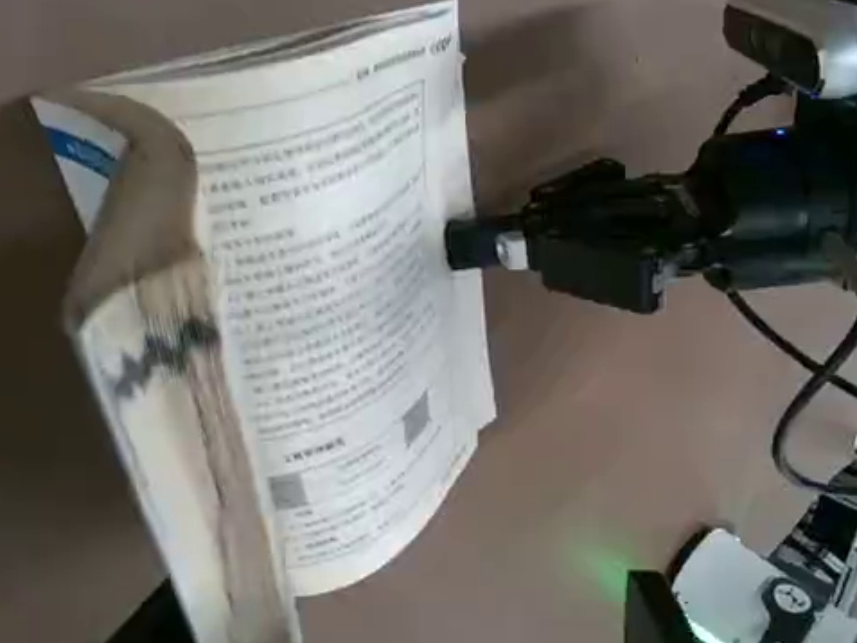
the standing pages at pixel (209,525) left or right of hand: Left
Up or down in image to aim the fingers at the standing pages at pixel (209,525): Up
